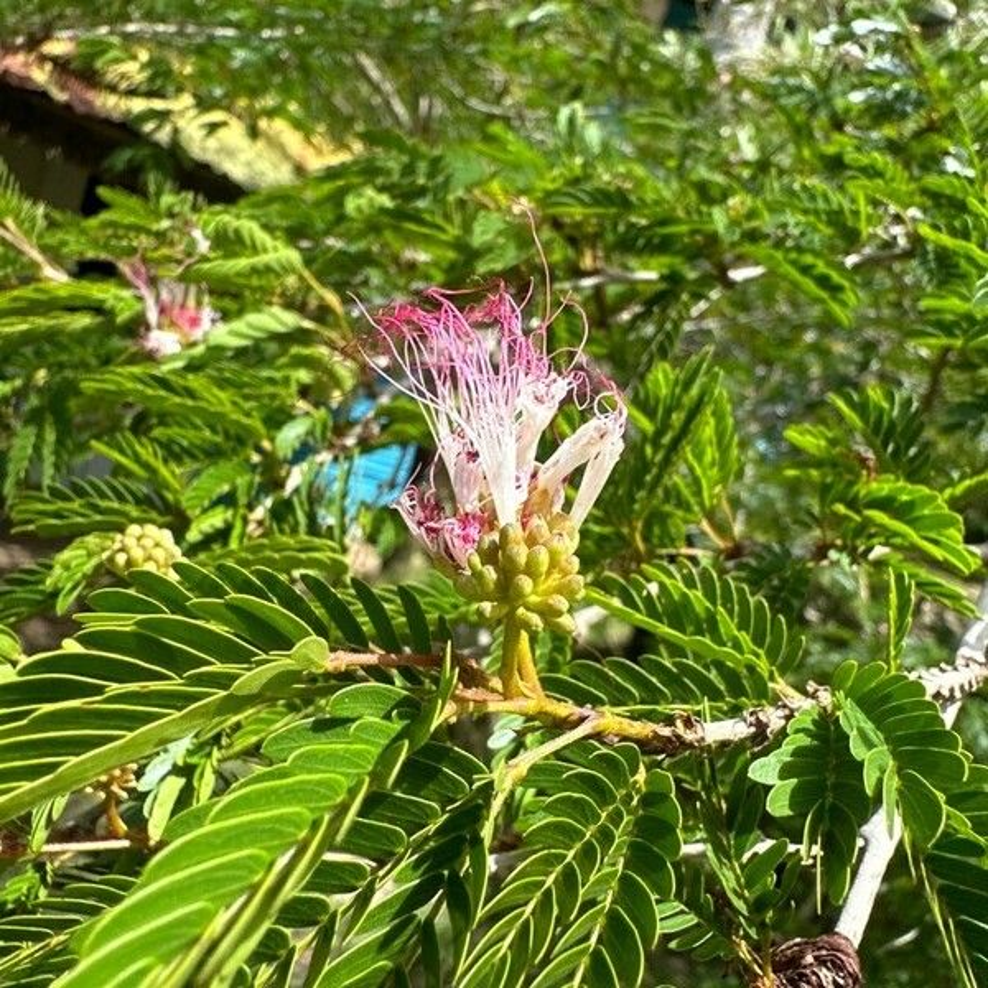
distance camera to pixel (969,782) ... 19.8cm
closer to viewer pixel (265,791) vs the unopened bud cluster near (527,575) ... Pixel (265,791)
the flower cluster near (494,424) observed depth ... 21.5cm
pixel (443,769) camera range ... 18.7cm
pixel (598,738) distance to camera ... 20.0cm
